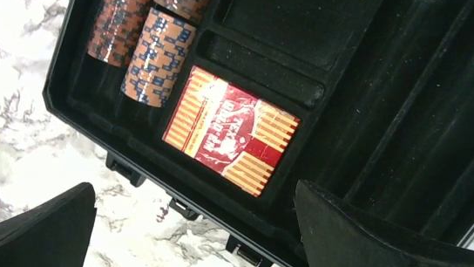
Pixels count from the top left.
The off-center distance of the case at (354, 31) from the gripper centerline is 10 cm right.
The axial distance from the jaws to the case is 11 cm.
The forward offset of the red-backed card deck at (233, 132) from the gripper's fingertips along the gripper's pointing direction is 9 cm.
